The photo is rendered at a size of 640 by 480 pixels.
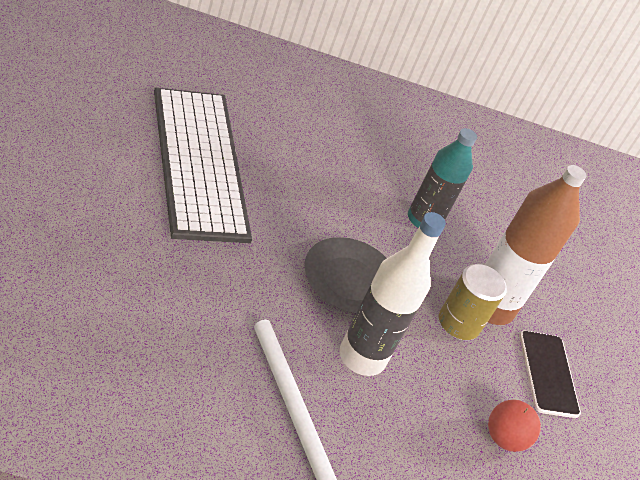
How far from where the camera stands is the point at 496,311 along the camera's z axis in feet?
5.283

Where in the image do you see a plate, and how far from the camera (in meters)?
[342, 270], 1.610 meters

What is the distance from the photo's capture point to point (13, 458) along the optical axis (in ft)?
4.031

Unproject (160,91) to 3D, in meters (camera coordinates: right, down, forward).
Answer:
(-0.286, -0.266, 1.770)

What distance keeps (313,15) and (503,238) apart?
679 millimetres

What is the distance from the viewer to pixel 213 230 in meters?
1.571

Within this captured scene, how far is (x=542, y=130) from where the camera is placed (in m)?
2.063

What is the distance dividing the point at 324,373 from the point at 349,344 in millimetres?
57

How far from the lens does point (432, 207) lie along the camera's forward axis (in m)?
1.702

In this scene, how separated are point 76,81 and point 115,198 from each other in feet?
0.947

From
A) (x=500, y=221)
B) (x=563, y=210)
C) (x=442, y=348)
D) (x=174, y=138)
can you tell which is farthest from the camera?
(x=500, y=221)

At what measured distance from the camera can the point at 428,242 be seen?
1308 mm

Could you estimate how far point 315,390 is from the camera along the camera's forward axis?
1.435 metres

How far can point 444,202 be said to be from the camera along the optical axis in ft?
5.550

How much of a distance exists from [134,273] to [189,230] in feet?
0.401

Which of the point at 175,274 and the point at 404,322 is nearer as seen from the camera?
the point at 404,322

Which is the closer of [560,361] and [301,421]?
[301,421]

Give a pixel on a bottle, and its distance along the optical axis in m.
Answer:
(444, 178), 1.656 m

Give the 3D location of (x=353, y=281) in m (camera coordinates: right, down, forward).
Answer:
(0.054, 0.067, 1.601)
